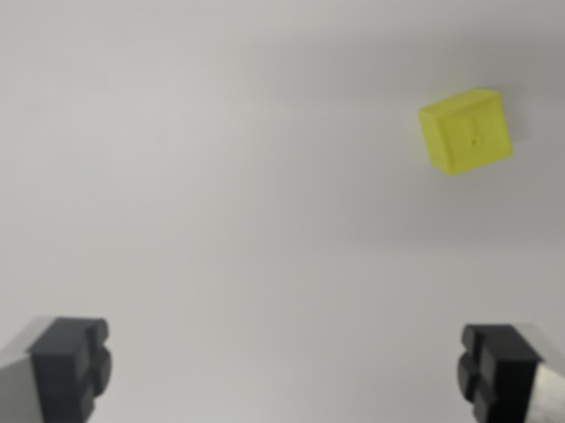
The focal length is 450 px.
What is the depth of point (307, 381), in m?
0.505
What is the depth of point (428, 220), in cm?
44.4
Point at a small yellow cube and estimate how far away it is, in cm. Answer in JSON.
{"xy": [465, 130], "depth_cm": 37.2}
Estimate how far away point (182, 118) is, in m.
0.418
